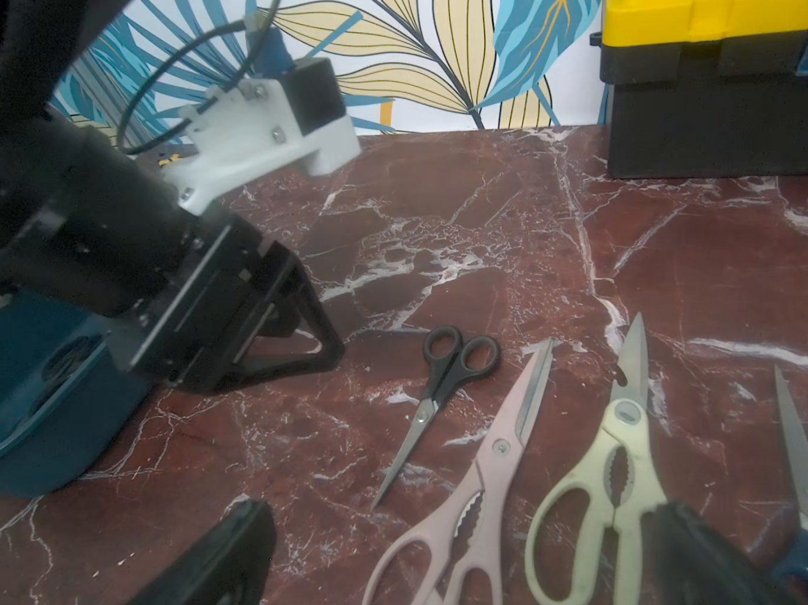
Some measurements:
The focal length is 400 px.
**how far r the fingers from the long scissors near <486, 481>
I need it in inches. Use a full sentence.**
Measured from the fingertips, the long scissors near <486, 481> are 6.4 inches away.

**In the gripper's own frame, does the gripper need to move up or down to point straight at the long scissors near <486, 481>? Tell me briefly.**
Go down.

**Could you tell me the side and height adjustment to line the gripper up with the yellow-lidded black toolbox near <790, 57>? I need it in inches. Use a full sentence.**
The end effector points straight at the yellow-lidded black toolbox near <790, 57> after shifting 10.1 inches right and 4.0 inches up.

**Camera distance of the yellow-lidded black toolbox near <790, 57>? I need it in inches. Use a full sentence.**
The camera's distance to the yellow-lidded black toolbox near <790, 57> comes out to 12.3 inches.

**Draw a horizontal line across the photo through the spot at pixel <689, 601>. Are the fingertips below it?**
No.

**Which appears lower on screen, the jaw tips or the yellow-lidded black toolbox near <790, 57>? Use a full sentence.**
In the picture, the jaw tips appear lower than the yellow-lidded black toolbox near <790, 57>.

